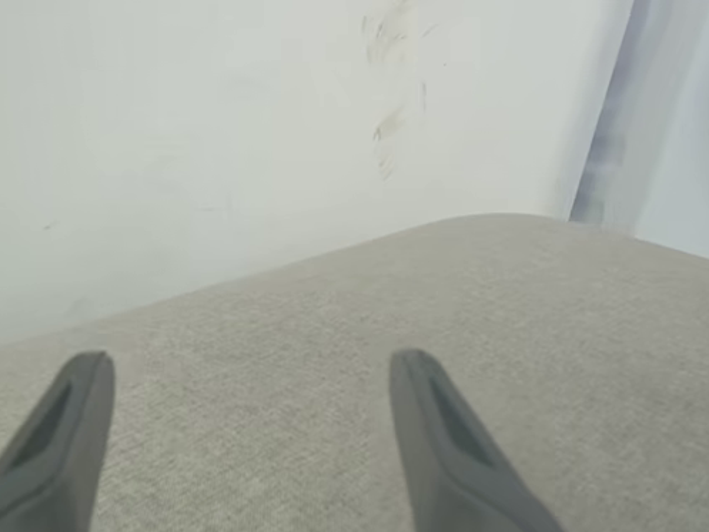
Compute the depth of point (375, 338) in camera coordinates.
about 31.1 centimetres
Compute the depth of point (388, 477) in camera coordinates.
about 21.6 centimetres
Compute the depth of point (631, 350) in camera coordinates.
about 33.7 centimetres
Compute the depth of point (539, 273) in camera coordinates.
about 43.0 centimetres
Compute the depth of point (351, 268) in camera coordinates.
about 39.5 centimetres
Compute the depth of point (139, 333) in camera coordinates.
about 29.3 centimetres
